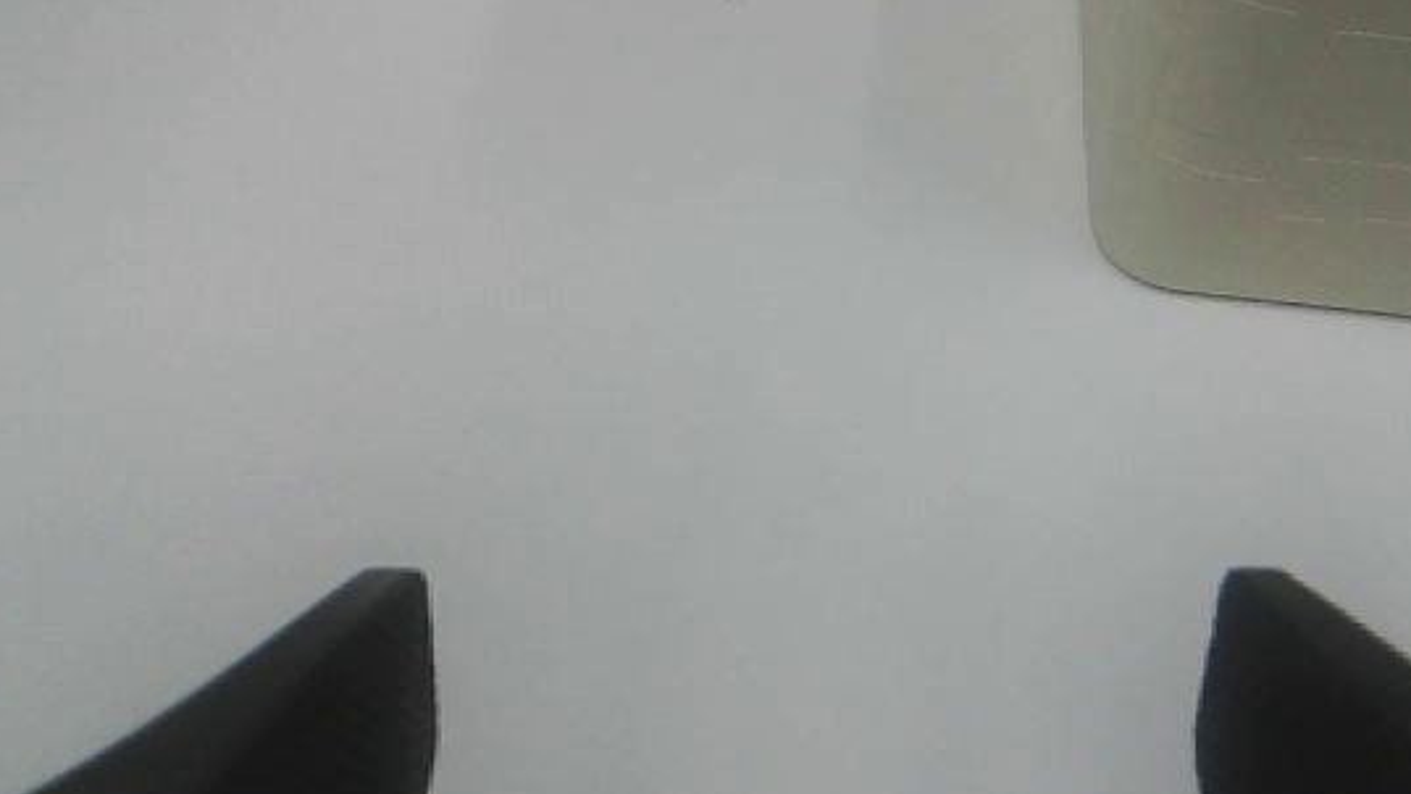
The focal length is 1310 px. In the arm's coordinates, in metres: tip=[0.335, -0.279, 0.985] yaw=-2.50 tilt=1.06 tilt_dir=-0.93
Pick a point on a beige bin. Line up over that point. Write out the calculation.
Beige bin: at (1372, 32)
Going straight down, the gripper lands: below the picture
Offset right in the picture: about 0.160 m
Offset up in the picture: about 0.248 m
Picture right, in the arm's axes = (cos(yaw), sin(yaw)) = (cos(-2.50), sin(-2.50)) = (-0.801, -0.598)
Picture up, in the arm's axes = (-sin(yaw), cos(yaw)) = (0.598, -0.801)
Move = offset right * picture right + offset up * picture up = 0.160 * (-0.801, -0.598) + 0.248 * (0.598, -0.801) = (0.020, -0.294) m
Goal = tip + move = (0.335, -0.279) + (0.020, -0.294) = (0.355, -0.573) m
Distance to move = sqrt(0.020^2 + (-0.294)^2) = 0.295 m
Lined up before moving (within 0.02 m)? 0.295 >= 0.02, so no
